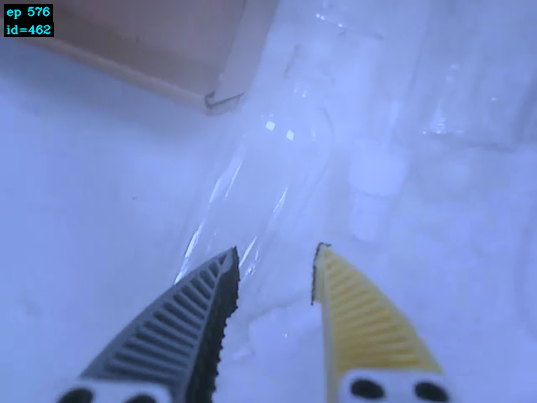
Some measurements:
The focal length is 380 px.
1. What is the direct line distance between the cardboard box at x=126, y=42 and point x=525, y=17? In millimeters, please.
158
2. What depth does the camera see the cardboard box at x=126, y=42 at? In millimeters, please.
164
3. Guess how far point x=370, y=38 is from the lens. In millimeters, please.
152
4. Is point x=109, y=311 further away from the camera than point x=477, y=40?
Yes
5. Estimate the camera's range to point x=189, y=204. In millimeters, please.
189
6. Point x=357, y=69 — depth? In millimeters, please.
156
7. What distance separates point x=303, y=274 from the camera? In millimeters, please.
188
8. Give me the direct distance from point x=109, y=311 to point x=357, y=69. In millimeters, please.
186
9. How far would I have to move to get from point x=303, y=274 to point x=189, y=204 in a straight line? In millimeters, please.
67
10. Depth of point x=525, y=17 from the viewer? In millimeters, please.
138
